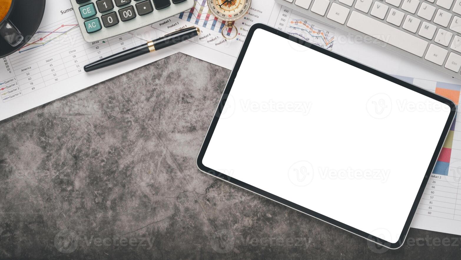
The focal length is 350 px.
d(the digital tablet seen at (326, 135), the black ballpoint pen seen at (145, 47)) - 22 centimeters
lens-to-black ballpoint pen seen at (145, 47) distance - 40 centimeters
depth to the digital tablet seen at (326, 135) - 38 centimeters
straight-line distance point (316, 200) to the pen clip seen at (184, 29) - 24 centimeters
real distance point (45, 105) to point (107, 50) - 10 centimeters
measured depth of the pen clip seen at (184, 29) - 41 centimeters
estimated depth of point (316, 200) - 39 centimeters
